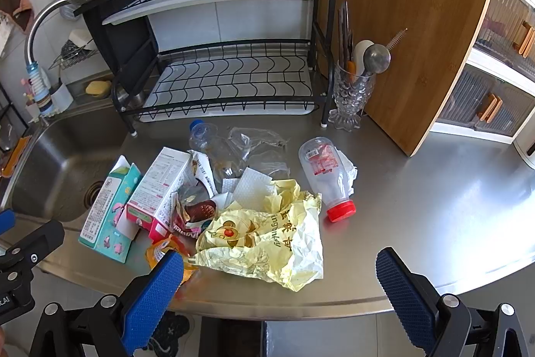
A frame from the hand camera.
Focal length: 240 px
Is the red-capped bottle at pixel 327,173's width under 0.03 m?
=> no
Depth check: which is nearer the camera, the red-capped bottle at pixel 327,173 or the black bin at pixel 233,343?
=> the red-capped bottle
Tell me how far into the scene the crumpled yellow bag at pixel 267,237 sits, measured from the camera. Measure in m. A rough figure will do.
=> approx. 0.25 m
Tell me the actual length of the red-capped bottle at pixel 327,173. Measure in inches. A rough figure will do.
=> approx. 5 in
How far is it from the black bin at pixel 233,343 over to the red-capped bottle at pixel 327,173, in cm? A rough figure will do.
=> approx. 78 cm
